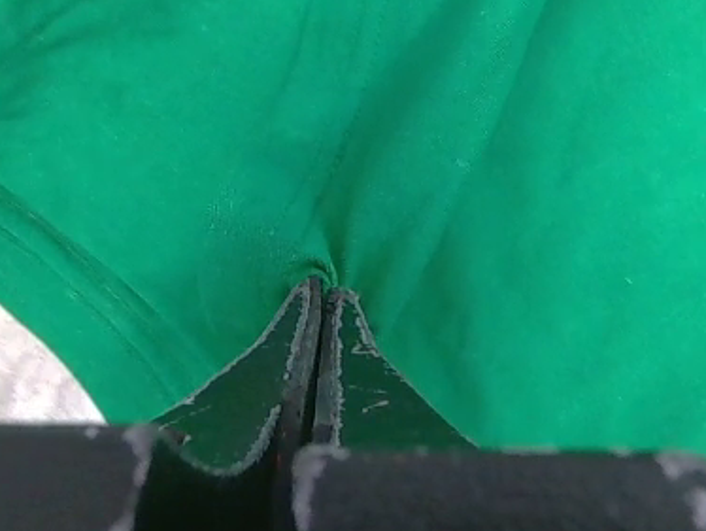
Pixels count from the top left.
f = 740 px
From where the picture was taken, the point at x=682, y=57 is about 21.6 centimeters away.
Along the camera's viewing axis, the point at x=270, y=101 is 20.4 centimeters out.
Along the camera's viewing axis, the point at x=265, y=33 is 20.0 centimeters out.
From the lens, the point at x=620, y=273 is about 22.5 centimeters away.
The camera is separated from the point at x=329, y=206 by 20.9 centimeters.
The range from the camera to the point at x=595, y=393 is 23.3 centimeters.
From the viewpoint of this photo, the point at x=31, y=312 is 20.5 centimeters away.
